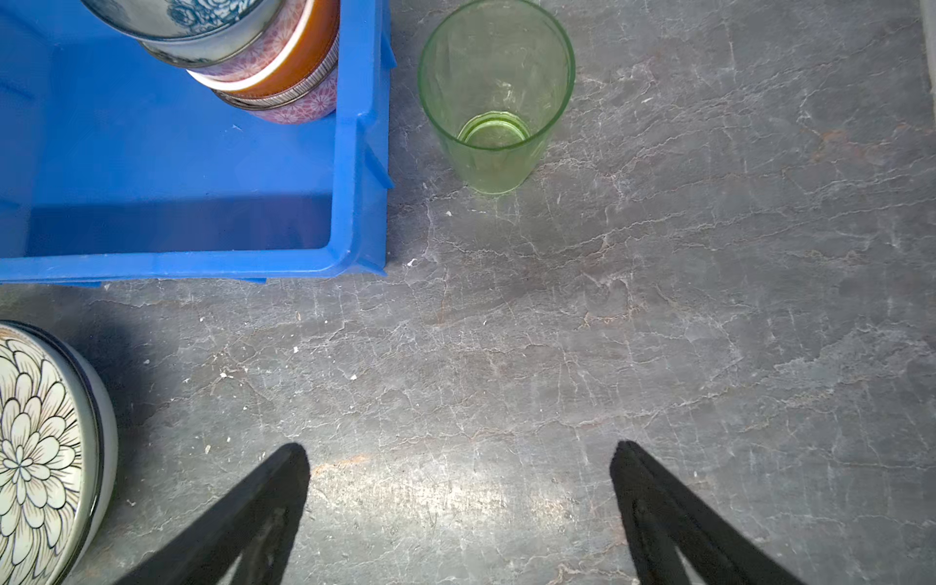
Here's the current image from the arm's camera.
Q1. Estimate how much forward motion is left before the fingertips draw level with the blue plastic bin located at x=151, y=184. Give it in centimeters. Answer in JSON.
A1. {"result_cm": 23.4}

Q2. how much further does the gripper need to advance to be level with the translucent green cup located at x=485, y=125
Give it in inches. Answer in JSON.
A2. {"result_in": 8.9}

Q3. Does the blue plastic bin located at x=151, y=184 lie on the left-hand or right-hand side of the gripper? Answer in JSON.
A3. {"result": "left"}

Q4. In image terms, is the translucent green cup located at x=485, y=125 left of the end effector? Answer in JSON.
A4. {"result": false}

